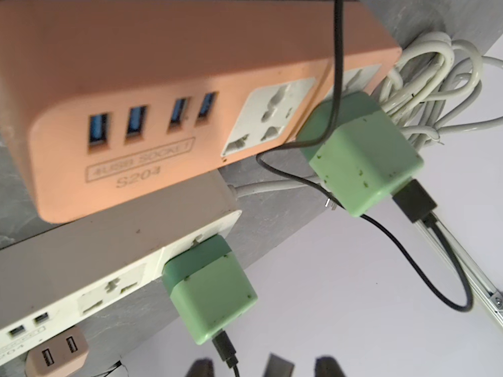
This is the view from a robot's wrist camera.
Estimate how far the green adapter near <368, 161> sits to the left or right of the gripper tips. 4.6 centimeters to the right
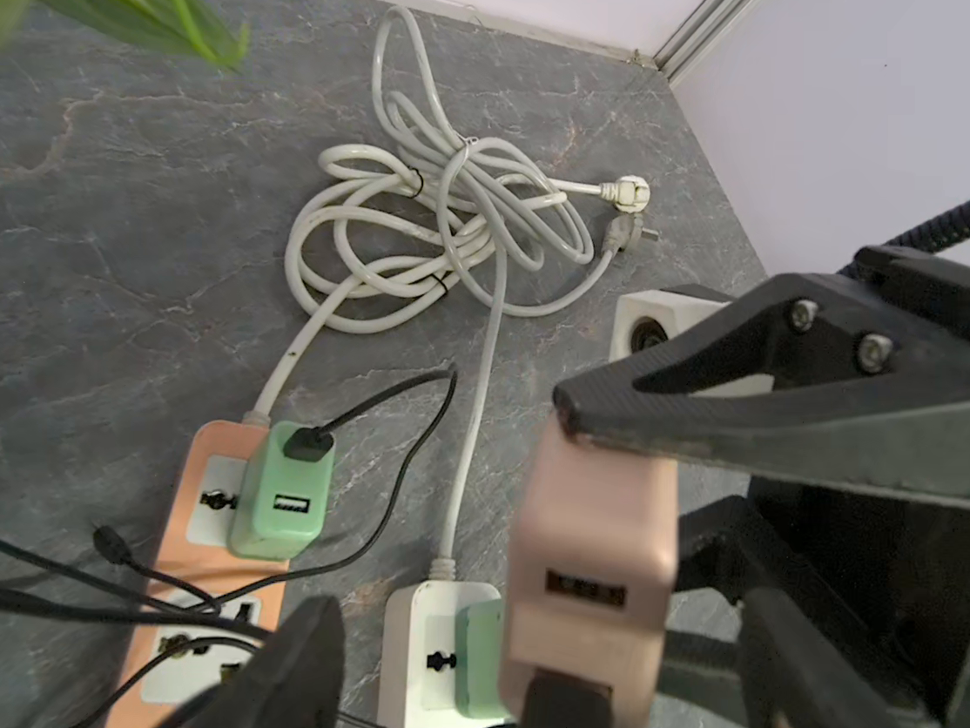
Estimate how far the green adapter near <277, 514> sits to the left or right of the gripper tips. 9.1 centimeters to the left
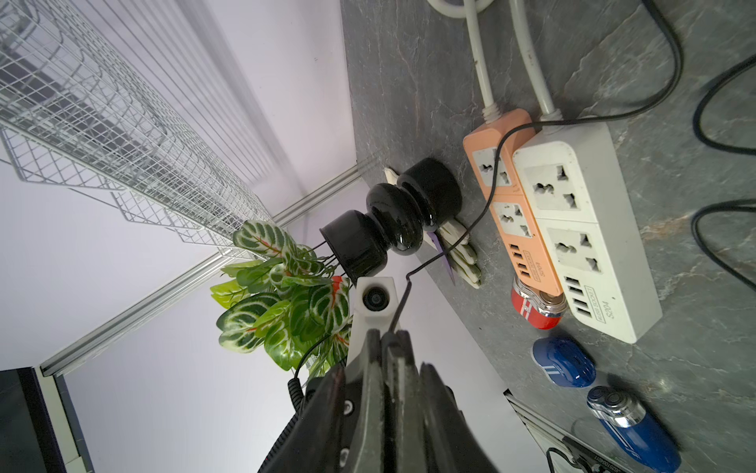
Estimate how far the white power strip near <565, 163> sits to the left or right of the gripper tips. 11.5 centimeters to the right
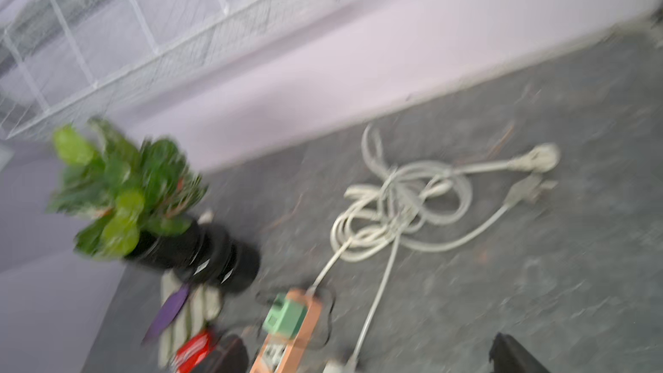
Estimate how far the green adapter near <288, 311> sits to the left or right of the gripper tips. 10.3 centimeters to the left
